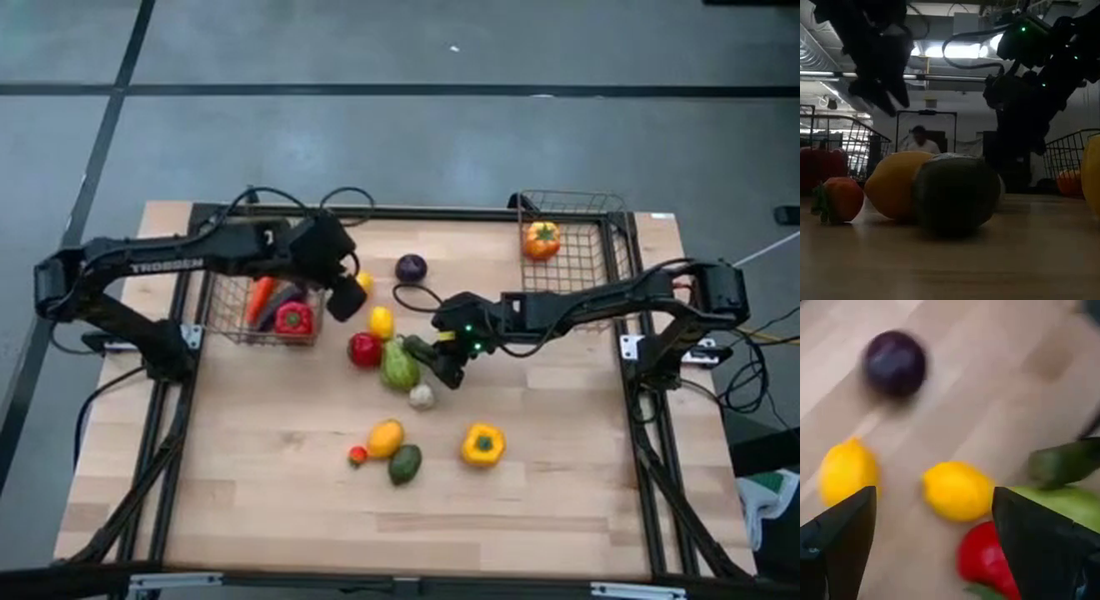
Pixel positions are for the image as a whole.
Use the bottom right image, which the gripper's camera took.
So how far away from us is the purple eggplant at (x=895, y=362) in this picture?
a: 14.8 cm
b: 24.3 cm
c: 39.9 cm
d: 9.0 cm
b
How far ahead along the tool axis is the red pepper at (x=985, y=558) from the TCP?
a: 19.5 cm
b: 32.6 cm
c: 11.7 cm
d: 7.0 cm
d
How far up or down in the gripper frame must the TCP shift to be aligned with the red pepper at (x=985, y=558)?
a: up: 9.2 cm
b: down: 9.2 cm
b
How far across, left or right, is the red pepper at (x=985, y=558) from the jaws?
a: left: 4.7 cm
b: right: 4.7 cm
b
